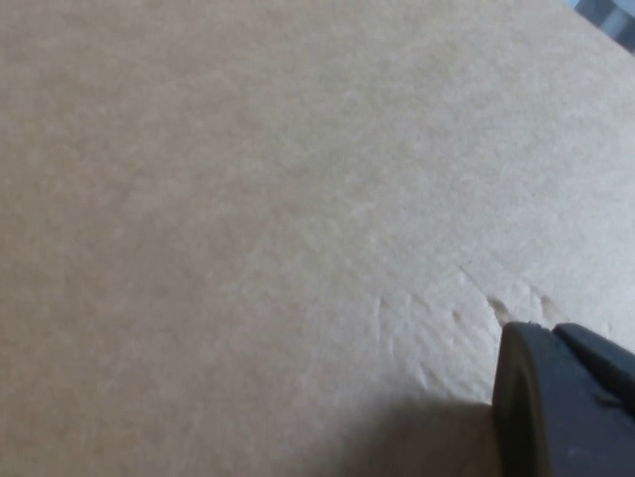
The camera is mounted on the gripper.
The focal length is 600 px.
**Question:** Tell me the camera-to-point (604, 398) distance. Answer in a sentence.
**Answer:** From where the picture was taken, point (604, 398) is about 0.086 metres away.

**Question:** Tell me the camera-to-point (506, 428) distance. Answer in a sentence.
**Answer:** Point (506, 428) is at a depth of 0.108 metres.

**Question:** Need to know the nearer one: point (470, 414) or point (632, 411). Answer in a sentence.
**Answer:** Of point (470, 414) and point (632, 411), nearest the camera position is point (632, 411).

